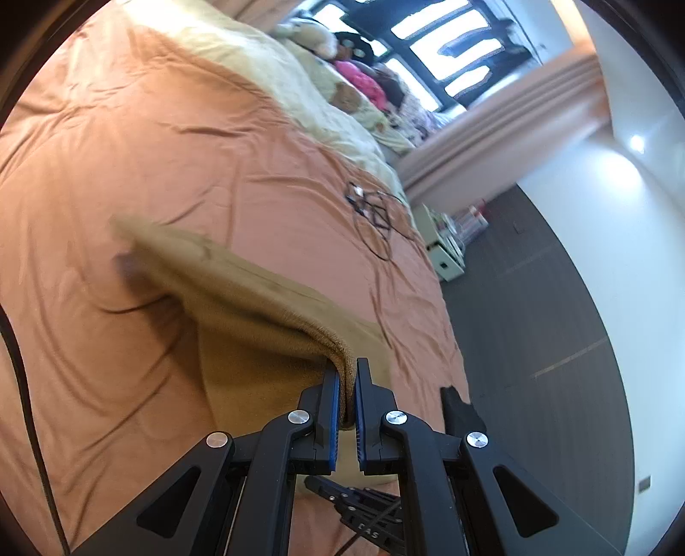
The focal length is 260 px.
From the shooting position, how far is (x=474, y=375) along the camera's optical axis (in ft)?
4.668

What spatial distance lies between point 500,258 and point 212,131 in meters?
1.745

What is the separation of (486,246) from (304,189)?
60.10 inches

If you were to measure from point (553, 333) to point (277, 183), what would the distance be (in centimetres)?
158.1

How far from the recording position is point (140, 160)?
0.295 meters

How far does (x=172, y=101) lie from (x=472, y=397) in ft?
6.181

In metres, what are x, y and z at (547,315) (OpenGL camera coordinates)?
(1.215, -0.121, -1.219)

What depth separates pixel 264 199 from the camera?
48.2 cm

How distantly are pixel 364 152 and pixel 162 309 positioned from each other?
92.0 centimetres

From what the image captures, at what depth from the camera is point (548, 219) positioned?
1.328 meters

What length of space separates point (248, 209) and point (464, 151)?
1.483 meters

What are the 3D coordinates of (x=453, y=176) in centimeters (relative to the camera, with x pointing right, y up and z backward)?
(72.2, 78.3, -149.9)

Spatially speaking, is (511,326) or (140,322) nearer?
(140,322)

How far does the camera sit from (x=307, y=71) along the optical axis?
3.153 ft

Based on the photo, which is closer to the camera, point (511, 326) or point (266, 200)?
point (266, 200)

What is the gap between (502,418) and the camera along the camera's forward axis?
1.221m

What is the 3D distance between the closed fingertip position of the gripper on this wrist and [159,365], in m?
0.216

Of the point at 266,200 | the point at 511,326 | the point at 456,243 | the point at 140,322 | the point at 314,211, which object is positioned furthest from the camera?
the point at 456,243

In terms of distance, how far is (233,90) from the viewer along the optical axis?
51.7 cm

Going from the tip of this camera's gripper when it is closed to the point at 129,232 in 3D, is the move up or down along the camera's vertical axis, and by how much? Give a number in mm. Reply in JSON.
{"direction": "up", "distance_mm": 104}

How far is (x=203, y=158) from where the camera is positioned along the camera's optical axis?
1.332 ft

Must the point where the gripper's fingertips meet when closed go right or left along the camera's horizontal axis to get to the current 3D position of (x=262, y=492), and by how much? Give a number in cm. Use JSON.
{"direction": "left", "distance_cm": 1.8}

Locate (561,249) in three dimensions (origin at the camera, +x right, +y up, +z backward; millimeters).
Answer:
(1395, 294, -1231)

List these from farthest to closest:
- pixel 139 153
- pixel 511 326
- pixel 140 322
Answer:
1. pixel 511 326
2. pixel 139 153
3. pixel 140 322

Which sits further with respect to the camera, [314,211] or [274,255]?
[314,211]

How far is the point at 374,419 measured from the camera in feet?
0.263

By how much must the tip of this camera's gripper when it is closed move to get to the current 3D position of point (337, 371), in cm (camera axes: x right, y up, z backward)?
(-0.2, 0.2, 2.1)
